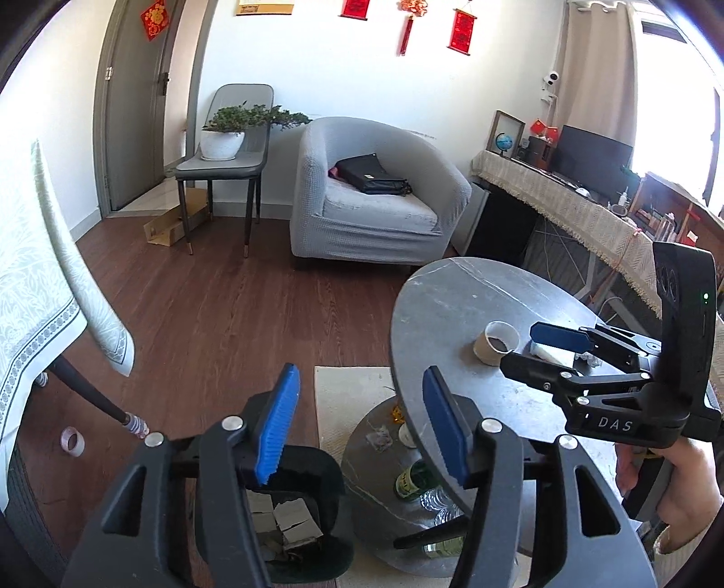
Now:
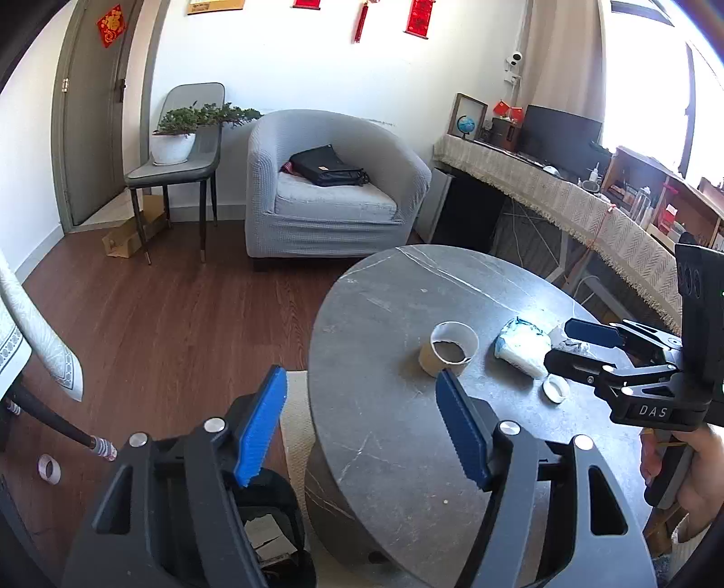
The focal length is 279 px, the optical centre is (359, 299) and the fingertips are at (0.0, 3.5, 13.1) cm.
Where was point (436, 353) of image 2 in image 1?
[490, 345]
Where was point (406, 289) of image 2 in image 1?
[460, 293]
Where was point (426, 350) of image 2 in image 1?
[480, 343]
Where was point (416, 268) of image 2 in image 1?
[467, 277]
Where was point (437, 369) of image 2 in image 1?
[489, 356]
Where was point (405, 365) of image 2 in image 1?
[464, 353]
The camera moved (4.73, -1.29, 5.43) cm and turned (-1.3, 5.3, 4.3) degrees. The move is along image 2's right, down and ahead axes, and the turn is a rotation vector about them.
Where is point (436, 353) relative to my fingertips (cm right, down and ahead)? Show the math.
Same point in image 1: (490, 345)
Lens distortion: too large to triangulate
Depth ≈ 20.6 cm
Right of the camera ≈ 5.9 cm
Down from the camera ≈ 4.1 cm
Offset = (right, down, depth) - fingertips = (5.9, 4.1, 20.6) - (0.0, 3.5, 13.1) = (5.9, 0.6, 7.5) cm
Would closing now pinch that exact spot? no
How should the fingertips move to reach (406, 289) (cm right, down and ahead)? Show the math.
Same point in image 1: (460, 293)
Lens distortion: too large to triangulate
Depth ≈ 30.5 cm
Right of the camera = (x - centre x) · depth / focal length = (406 - 359) · 30.5 / 279 = 5.1 cm
Down from the camera = (y - centre y) · depth / focal length = (289 - 299) · 30.5 / 279 = -1.1 cm
Offset = (right, down, depth) - fingertips = (5.1, -1.1, 30.5) - (0.0, 3.5, 13.1) = (5.1, -4.6, 17.4) cm
Would closing now pinch that exact spot? no
